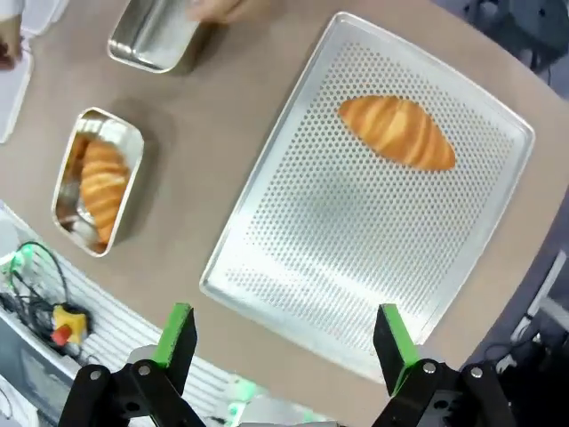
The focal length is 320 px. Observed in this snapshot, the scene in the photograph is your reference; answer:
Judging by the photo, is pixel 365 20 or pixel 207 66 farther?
pixel 207 66

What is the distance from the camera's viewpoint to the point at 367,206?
1.272 feet

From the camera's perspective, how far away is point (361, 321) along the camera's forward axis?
1.354 feet

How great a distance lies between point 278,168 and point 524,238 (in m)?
0.354

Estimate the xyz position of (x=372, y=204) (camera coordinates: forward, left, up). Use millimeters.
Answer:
(386, -106, 20)

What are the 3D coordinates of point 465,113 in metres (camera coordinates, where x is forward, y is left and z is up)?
(0.350, -0.227, 0.135)

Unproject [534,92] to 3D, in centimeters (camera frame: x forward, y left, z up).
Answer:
(32.7, -34.6, 17.8)

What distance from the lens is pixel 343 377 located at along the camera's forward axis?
1.426 ft

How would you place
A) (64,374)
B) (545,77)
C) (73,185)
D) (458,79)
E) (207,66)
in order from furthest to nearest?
1. (545,77)
2. (64,374)
3. (73,185)
4. (207,66)
5. (458,79)

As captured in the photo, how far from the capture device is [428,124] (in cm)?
32.4

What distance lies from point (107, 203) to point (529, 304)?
5.640 ft

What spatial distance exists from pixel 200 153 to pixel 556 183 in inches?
19.74

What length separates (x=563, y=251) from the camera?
1.156 metres

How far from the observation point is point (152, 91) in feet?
1.314

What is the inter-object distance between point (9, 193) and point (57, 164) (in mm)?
174

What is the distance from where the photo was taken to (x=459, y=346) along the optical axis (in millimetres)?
402

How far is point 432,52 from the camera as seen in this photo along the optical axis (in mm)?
342

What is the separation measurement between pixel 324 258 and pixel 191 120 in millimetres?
249

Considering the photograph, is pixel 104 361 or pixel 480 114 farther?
pixel 104 361

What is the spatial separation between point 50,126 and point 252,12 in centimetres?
38.3

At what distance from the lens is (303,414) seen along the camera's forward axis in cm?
59.2

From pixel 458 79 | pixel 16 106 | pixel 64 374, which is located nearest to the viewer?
pixel 458 79
